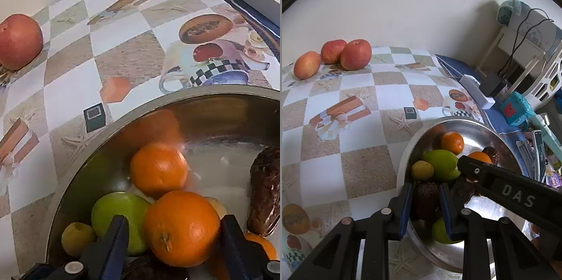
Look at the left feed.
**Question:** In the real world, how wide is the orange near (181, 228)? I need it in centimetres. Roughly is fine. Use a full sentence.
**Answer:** The estimated width of the orange near (181, 228) is 4 centimetres.

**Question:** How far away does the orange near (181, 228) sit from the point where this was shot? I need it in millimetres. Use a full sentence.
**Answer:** From the lens, the orange near (181, 228) is about 107 millimetres away.

